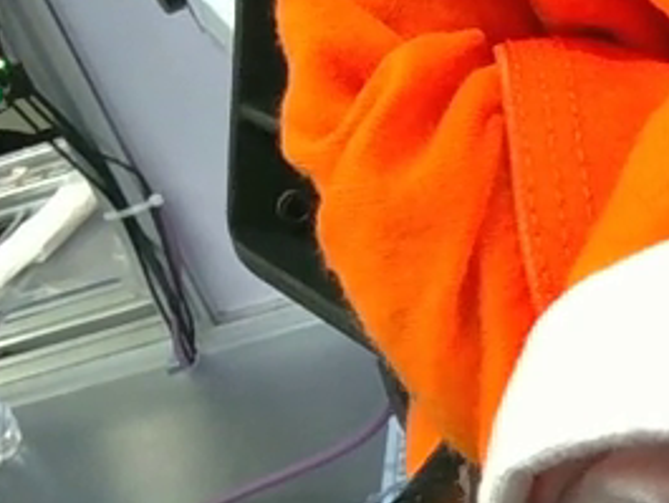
What distance is the spot at (347, 175) from the camera at?
Options: 7.2 cm | 2.9 cm | 11.3 cm | 4.6 cm
Answer: 11.3 cm
Estimate depth: the spot at (107, 428).
Options: 38.4 cm | 78.2 cm | 159.2 cm | 324.1 cm
Answer: 78.2 cm
I wonder if the spot at (79, 279) is further away from the camera than the spot at (130, 365).
Options: No | Yes
Answer: Yes
For the log: distance between the spot at (566, 347) and the spot at (107, 428)?
Options: 21.6 cm | 72.4 cm | 32.3 cm | 48.4 cm
Answer: 72.4 cm
What is the true 3D distance from the spot at (79, 279) to the spot at (331, 145)?
Options: 95.0 cm | 174.1 cm | 584.7 cm | 319.0 cm
Answer: 95.0 cm
From where this photo was taken, how far away is the spot at (331, 145)?
Options: 18.9 cm | 7.1 cm | 11.6 cm
Answer: 11.6 cm
